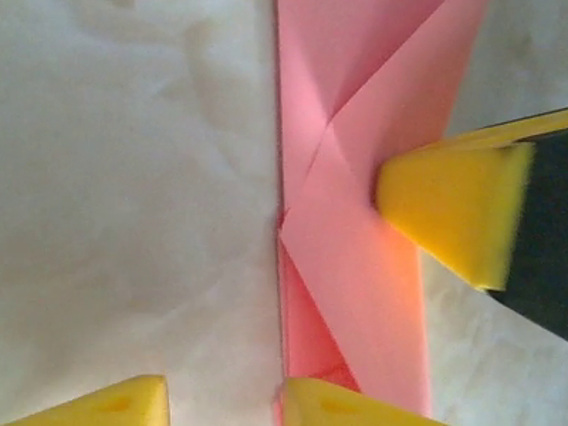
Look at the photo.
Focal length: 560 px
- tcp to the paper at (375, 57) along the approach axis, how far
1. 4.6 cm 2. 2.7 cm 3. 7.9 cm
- 3
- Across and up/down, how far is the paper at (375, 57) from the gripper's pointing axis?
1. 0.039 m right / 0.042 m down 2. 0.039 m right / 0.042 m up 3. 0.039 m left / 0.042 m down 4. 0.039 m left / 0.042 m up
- 2
